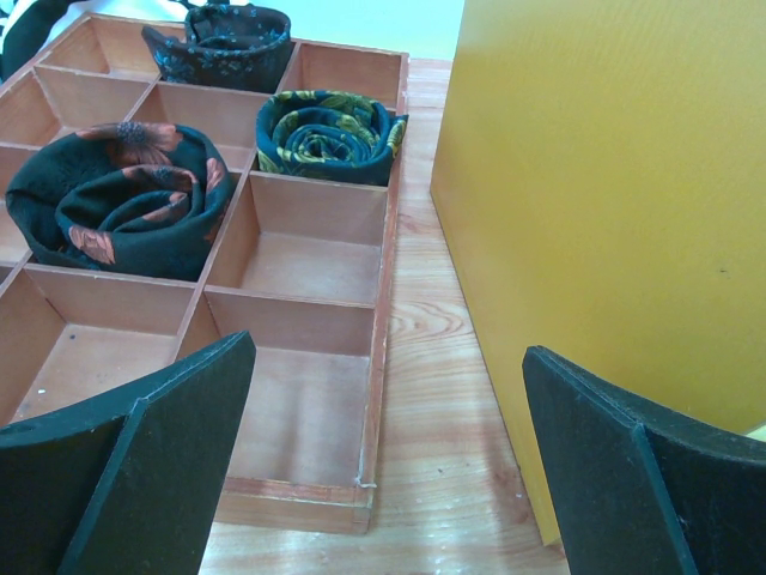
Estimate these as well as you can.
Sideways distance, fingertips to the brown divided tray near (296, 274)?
Left by 5.9 centimeters.

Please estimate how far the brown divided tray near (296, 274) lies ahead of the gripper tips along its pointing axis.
About 10.8 centimeters.

